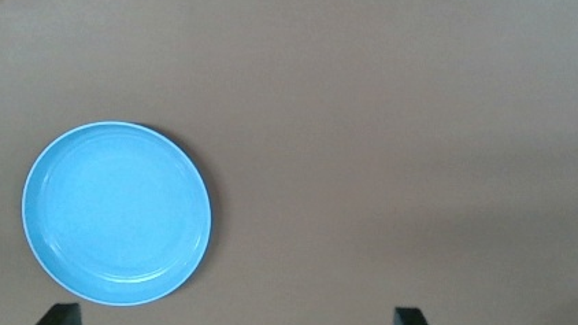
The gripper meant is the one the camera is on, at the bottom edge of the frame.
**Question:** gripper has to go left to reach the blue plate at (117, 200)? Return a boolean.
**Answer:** True

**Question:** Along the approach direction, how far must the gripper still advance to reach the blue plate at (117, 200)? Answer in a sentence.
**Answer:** That'd be 398 mm.

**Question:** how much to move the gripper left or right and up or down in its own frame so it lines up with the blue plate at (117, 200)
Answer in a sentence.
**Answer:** Move 156 mm to the left and 65 mm down.

